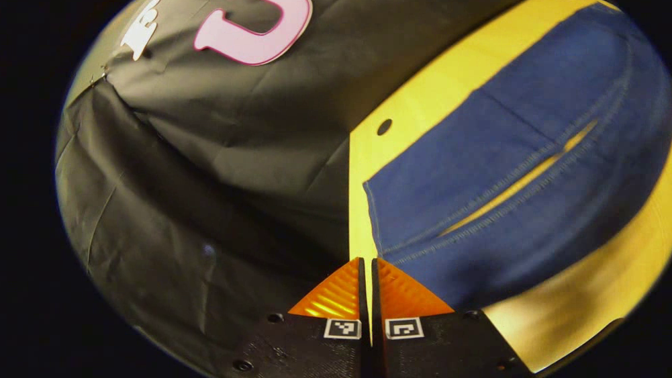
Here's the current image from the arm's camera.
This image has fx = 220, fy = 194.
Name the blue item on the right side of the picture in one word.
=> Fabric
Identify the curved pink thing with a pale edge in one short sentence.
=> It is a pink letter that looks like a U.
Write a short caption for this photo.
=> Gripper near blue stitched fabric
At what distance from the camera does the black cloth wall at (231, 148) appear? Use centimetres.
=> 60.4 centimetres
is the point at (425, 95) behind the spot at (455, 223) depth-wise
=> yes
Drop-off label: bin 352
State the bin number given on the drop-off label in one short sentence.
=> The drop-off label says bin 352.
